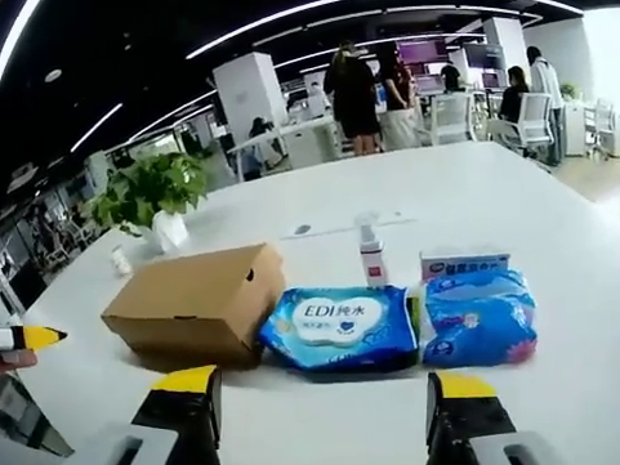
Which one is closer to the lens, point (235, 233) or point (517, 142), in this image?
Point (235, 233)

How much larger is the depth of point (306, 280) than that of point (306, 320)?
About 13.0 centimetres

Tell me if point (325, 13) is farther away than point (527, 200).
Yes

